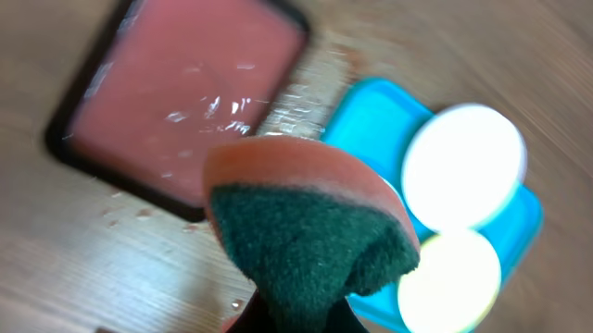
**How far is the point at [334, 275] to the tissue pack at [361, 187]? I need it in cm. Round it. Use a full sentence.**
I can't find the tissue pack in this picture.

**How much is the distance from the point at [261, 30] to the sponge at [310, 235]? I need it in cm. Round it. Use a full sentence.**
A straight line from the point at [261, 30] to the sponge at [310, 235] would be 34 cm long.

